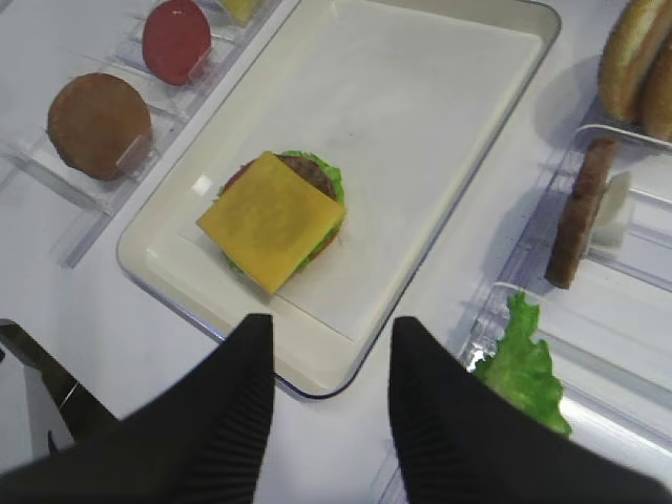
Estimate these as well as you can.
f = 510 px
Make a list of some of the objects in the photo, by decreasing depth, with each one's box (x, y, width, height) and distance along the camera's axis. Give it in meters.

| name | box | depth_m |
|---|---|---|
| red tomato slice | [143, 0, 68, 85] | 0.510 |
| brown burger patty | [47, 74, 104, 107] | 0.466 |
| white tray | [119, 0, 440, 396] | 0.455 |
| green lettuce leaf | [218, 150, 127, 124] | 0.414 |
| brown burger patty | [223, 155, 114, 46] | 0.402 |
| yellow cheese slice | [197, 152, 148, 142] | 0.383 |
| brown burger patty | [545, 139, 72, 150] | 0.269 |
| green lettuce leaf | [474, 293, 98, 144] | 0.252 |

